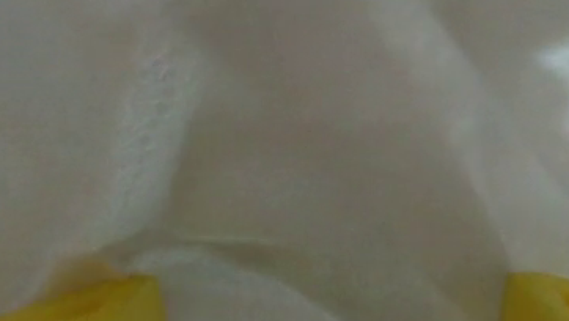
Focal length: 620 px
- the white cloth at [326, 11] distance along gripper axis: 25 mm
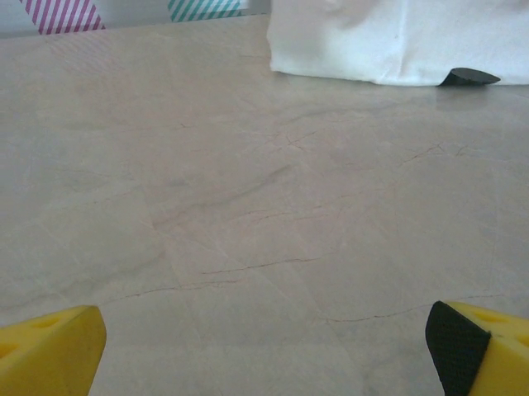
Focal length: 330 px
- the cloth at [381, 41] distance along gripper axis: 197 mm
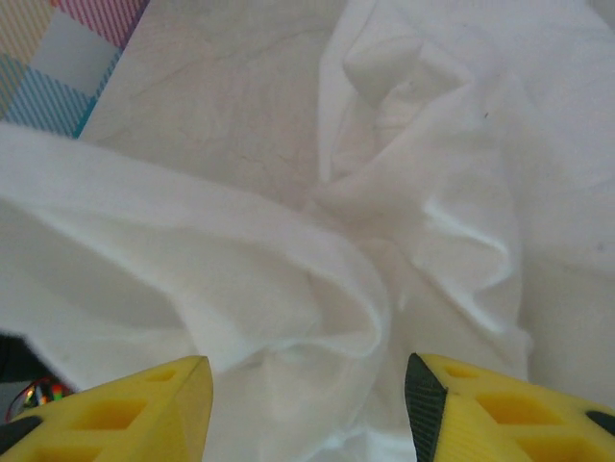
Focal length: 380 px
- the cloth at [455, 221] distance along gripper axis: 59 mm
